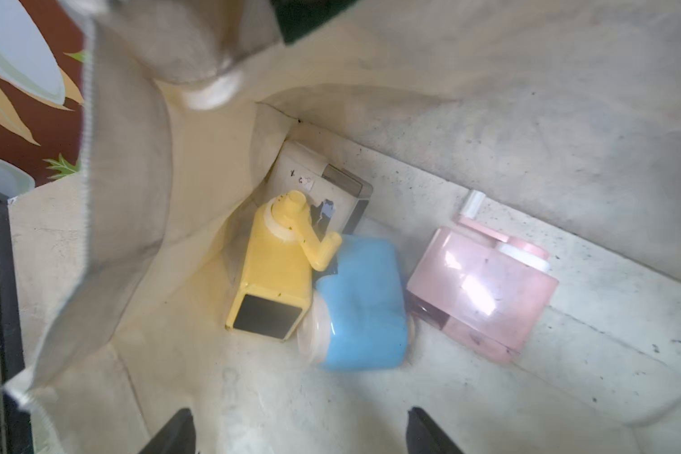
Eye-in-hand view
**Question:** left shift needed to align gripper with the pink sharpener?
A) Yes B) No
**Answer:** B

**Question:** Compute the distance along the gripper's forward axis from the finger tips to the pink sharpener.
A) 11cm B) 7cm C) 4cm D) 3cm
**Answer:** A

